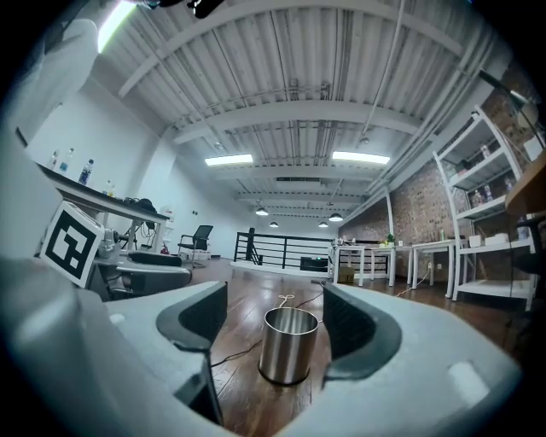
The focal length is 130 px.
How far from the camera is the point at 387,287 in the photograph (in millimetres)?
1684

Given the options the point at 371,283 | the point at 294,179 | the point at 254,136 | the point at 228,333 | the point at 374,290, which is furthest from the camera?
the point at 294,179

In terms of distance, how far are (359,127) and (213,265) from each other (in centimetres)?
445.2

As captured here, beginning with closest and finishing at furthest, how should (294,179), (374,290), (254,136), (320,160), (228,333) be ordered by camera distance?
(228,333), (374,290), (254,136), (320,160), (294,179)

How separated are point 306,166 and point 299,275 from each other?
2.880 m

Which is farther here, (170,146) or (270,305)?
(170,146)

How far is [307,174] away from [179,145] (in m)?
3.272

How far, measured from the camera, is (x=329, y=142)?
2495mm

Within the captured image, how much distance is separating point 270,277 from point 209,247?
8.215 ft

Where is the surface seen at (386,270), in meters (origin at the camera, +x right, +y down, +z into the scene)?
(2.856, 1.327, 2.573)

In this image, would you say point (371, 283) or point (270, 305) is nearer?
point (270, 305)

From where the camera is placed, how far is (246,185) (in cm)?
495.9

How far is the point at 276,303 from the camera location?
124.6 centimetres

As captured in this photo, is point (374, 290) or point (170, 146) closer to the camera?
point (374, 290)

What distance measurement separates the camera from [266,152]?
3042 mm

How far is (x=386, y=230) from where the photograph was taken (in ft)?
10.078

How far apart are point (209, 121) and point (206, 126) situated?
0.163 metres

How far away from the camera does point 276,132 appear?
94.93 inches

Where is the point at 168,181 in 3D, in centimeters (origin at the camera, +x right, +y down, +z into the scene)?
(-248.0, -88.9, 242.8)

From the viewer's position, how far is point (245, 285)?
175.5 cm

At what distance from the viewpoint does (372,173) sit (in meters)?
2.976

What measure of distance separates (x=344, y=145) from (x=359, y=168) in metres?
1.030

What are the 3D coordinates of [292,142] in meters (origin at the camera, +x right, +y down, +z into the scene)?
(0.390, -1.745, 2.666)
